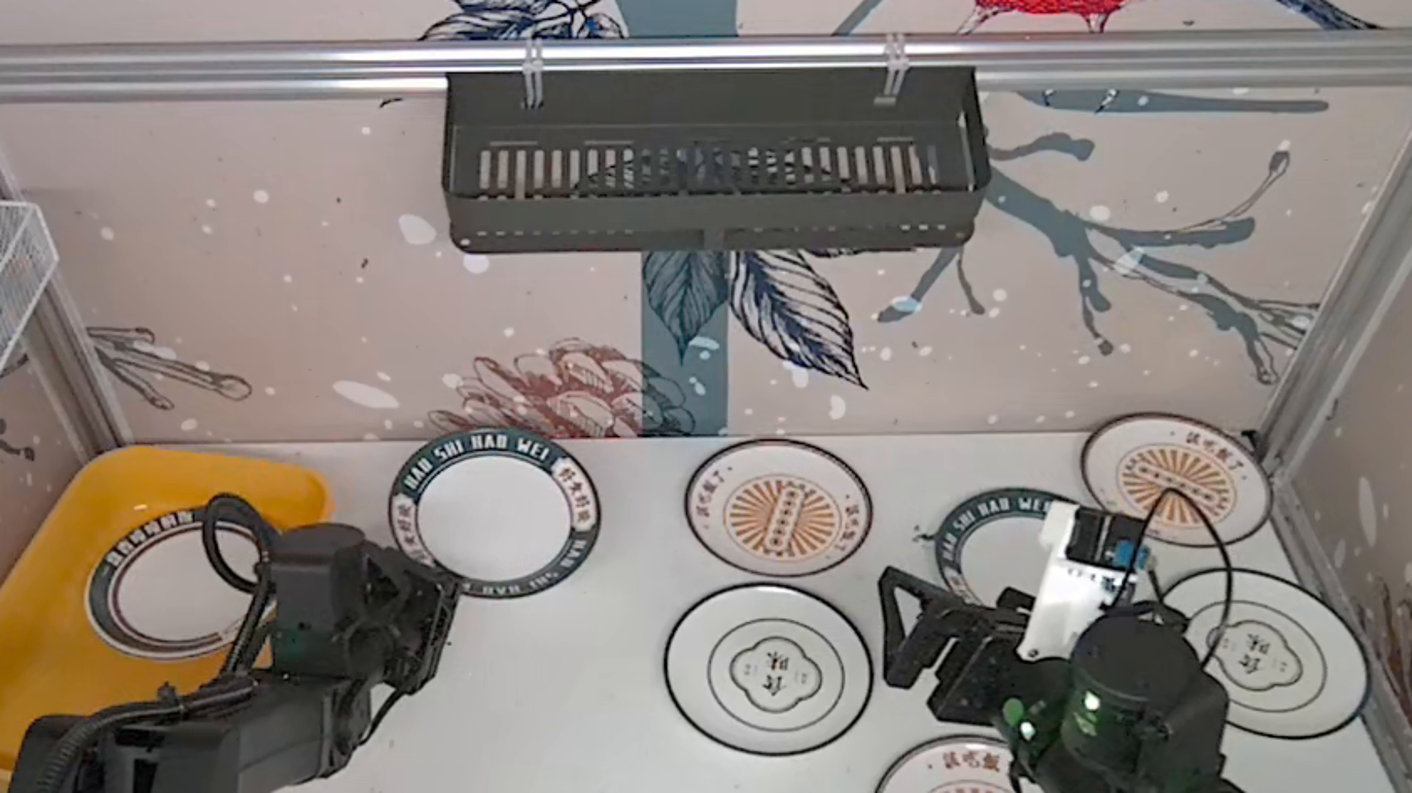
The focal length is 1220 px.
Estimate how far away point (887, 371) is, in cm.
121.1
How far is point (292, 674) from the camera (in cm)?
78.1
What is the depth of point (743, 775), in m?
0.990
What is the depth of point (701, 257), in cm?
111.1
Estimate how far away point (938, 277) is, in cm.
113.3
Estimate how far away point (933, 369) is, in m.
1.209
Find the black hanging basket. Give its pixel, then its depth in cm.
(616, 171), 107.2 cm
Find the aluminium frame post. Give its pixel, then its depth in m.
(0, 175), 1.012 m
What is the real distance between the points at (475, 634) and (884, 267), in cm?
50.3
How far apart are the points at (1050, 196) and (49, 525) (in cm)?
93.3
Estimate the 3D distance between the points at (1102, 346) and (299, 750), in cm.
87.4
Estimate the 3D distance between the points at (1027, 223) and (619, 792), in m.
0.615
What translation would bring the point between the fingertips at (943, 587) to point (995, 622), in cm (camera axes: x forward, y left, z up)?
-10.4, -0.3, -1.7
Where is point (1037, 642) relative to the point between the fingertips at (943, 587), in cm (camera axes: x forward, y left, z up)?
-9.9, -2.8, -2.8
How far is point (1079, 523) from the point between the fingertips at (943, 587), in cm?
12.5
